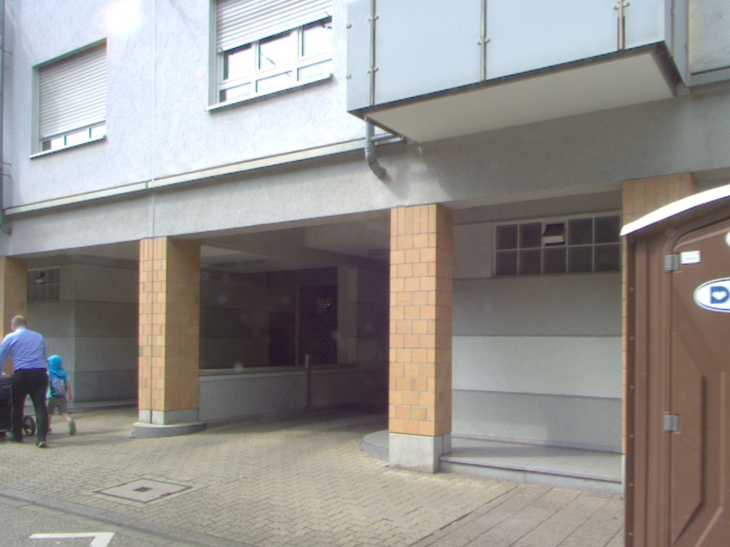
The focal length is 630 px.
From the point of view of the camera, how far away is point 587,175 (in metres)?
5.85

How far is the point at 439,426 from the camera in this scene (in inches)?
262

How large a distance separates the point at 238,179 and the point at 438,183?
312cm

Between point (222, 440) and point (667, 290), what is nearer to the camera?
point (667, 290)

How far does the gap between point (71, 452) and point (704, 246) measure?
798 centimetres

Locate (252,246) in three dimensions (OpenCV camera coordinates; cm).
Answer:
(-184, -42, 1086)

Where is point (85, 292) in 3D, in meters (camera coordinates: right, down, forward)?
(-5.56, 0.40, 13.40)

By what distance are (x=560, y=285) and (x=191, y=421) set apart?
577cm

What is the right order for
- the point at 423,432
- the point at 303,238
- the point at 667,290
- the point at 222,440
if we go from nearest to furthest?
the point at 667,290 → the point at 423,432 → the point at 222,440 → the point at 303,238

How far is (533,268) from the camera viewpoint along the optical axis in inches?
297

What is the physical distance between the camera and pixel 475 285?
794 cm

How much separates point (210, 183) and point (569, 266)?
4964 mm

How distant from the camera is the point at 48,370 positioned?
916cm

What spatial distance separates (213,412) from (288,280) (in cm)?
719

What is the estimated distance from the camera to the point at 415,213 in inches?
276

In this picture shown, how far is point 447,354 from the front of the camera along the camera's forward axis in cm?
689

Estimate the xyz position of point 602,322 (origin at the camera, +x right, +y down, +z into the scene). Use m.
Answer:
(2.69, 0.52, 6.92)

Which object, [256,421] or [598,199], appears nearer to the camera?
[598,199]

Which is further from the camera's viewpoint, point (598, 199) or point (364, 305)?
point (364, 305)

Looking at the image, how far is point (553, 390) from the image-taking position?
23.6ft

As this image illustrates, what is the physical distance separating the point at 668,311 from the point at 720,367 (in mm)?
365

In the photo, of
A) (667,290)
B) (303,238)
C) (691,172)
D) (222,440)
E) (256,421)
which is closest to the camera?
(667,290)

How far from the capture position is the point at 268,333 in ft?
56.6
